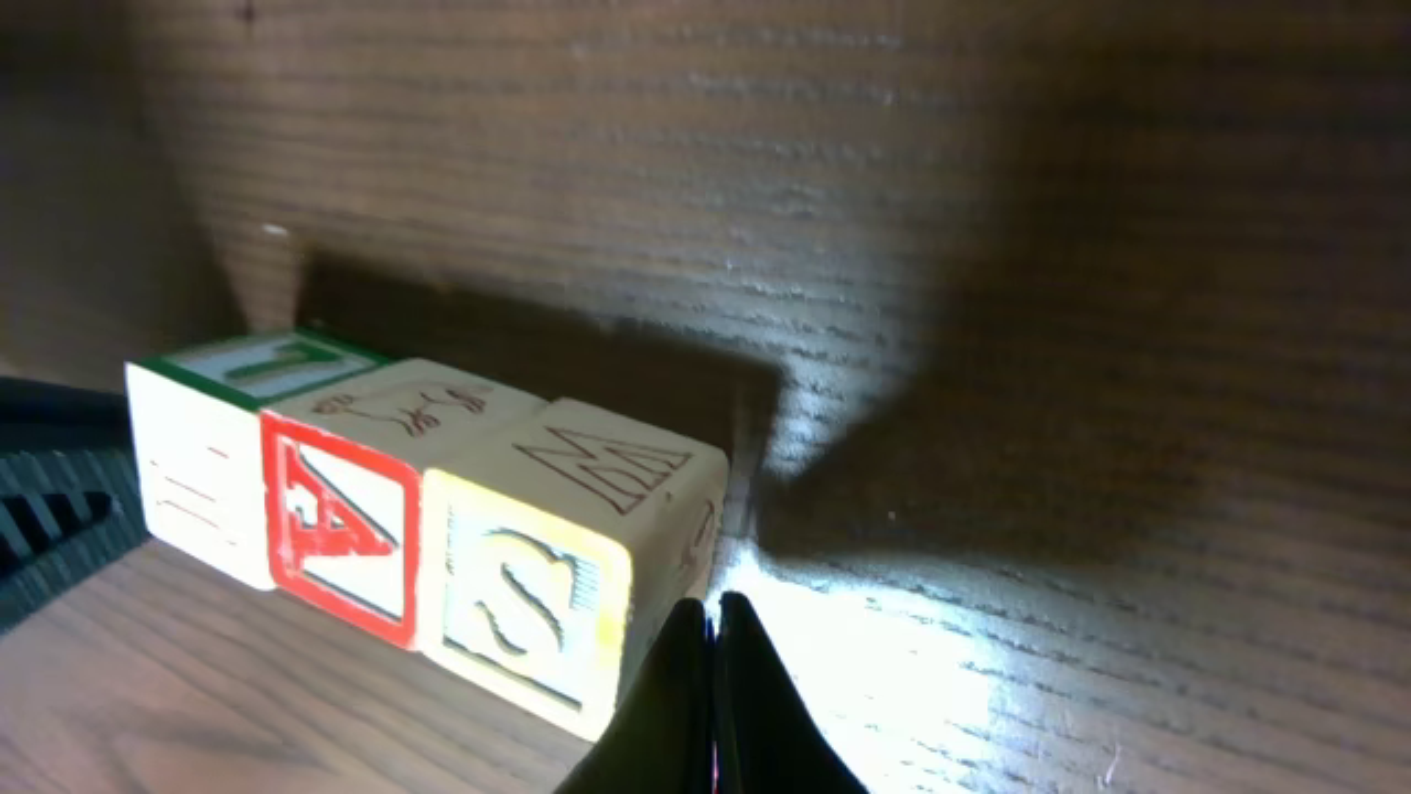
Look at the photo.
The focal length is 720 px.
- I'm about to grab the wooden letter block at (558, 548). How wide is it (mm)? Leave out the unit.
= 35
